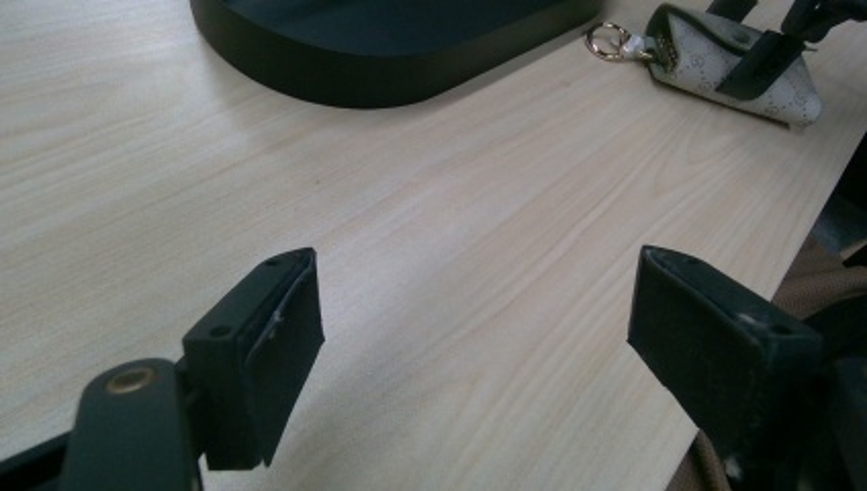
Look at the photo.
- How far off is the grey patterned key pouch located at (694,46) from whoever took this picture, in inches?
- around 10.6 inches
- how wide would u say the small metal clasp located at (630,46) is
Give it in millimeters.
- around 37 millimeters
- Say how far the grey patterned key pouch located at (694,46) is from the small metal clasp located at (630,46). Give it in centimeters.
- around 3.6 centimeters
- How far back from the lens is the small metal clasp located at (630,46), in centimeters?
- around 28.2 centimeters
